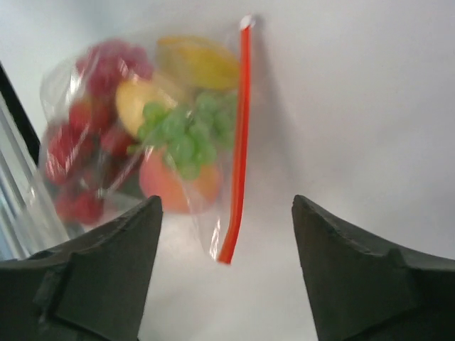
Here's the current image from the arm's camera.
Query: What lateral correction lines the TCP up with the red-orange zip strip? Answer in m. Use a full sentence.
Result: The side offset from the fingertips to the red-orange zip strip works out to 0.020 m to the right.
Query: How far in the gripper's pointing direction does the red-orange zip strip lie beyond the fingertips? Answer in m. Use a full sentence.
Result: The approach depth from the fingertips to the red-orange zip strip is about 0.209 m.
